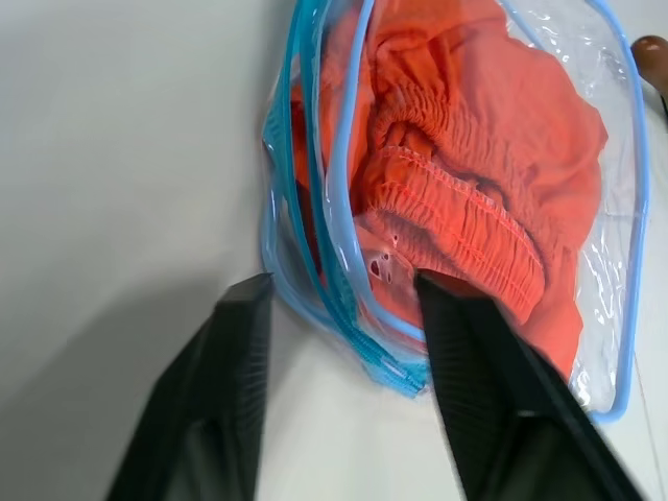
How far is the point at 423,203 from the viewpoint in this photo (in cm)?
12.2

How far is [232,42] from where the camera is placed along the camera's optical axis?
0.14 metres

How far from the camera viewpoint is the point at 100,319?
0.10 metres

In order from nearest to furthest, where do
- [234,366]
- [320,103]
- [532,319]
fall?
[234,366] → [320,103] → [532,319]

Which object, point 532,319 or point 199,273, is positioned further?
point 532,319

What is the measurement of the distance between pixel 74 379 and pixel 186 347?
0.04 m

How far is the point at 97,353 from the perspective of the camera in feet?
0.31

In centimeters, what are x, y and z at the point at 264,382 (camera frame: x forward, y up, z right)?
(8.3, -2.7, -1.3)

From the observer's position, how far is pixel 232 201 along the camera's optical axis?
12.4cm

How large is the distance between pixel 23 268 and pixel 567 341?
17.7 centimetres

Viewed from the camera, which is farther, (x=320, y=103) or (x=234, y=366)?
(x=320, y=103)

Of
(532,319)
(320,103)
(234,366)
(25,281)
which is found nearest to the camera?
(234,366)

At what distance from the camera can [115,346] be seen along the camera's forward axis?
0.10 m

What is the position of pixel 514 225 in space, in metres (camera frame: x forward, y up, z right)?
(0.140, 0.008, 0.063)

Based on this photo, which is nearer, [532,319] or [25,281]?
[25,281]

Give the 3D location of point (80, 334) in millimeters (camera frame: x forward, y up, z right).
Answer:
(93, -19, -56)

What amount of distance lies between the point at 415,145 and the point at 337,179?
0.04 meters

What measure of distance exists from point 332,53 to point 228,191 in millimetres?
51

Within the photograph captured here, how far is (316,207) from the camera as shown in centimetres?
10.7

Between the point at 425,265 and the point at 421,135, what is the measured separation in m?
0.04

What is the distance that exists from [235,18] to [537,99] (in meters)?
0.12

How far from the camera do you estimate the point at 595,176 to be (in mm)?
189

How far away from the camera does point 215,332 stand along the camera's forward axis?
0.07 metres
